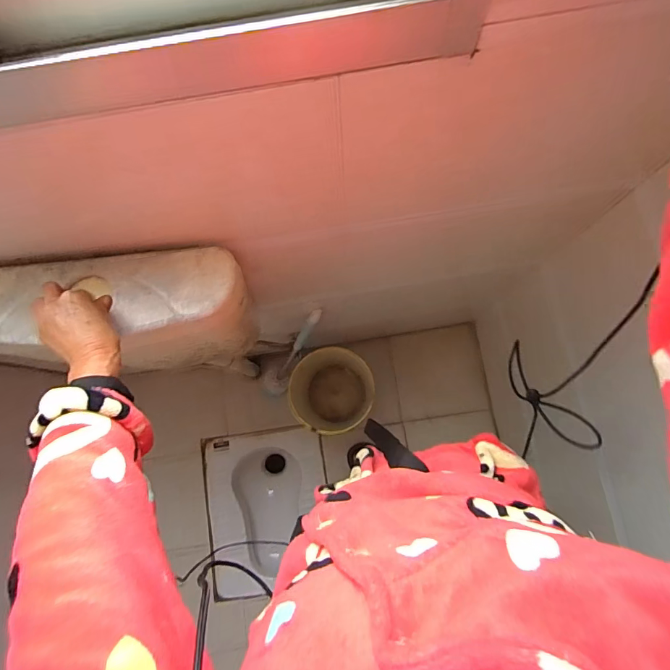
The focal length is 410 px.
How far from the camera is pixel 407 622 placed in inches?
9.13

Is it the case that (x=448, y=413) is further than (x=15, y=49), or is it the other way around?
(x=448, y=413)

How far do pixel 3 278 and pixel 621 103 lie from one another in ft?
3.09

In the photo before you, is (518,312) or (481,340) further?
(481,340)

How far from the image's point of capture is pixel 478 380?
4.943 ft

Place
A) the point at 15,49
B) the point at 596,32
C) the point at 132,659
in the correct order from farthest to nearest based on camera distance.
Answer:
the point at 596,32 > the point at 15,49 > the point at 132,659

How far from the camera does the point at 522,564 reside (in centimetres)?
24.7

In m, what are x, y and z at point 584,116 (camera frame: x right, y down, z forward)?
(0.429, -0.377, 0.710)

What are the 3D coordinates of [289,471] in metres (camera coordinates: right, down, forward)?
(-0.188, 0.568, 1.716)

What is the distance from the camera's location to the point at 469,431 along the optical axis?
147.2 centimetres

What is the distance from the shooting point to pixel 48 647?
0.840 feet

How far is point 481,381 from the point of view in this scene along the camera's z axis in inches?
59.29

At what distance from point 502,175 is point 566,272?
0.25 meters

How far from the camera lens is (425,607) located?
9.46 inches

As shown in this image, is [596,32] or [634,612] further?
[596,32]

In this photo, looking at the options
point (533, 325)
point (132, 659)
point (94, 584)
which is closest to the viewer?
point (132, 659)

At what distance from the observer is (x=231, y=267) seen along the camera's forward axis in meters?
0.56

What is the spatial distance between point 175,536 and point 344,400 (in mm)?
759

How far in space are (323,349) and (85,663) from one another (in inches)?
41.35

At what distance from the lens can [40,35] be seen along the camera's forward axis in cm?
31.2

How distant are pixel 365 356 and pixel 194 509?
83.0 centimetres

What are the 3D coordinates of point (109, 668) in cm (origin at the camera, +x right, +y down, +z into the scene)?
(-13.3, 19.7, 24.3)

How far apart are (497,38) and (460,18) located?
619mm
